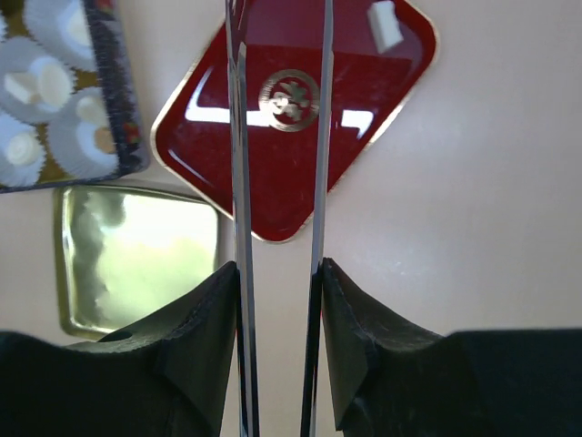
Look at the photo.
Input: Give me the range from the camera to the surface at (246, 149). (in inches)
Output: around 13.4 inches
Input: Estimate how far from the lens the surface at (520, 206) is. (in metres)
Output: around 0.332 metres
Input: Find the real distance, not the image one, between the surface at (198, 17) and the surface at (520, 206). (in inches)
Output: around 13.4 inches
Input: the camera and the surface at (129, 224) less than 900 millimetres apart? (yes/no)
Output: yes
